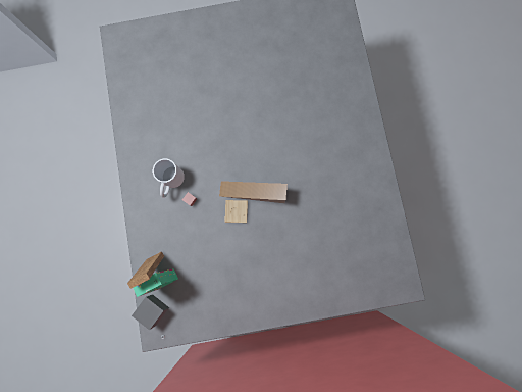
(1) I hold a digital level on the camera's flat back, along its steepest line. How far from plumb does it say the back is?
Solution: 82°
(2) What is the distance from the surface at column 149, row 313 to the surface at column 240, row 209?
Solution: 36.9 centimetres
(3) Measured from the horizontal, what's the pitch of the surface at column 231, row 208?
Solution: 7°
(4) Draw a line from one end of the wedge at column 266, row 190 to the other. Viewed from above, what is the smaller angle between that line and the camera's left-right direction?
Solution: 6°
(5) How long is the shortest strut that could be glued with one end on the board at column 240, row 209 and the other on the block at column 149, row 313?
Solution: 28.2 centimetres
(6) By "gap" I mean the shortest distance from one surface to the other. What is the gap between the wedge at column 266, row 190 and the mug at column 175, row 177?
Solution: 10.9 centimetres
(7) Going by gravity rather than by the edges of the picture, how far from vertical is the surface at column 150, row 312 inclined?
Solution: 90°
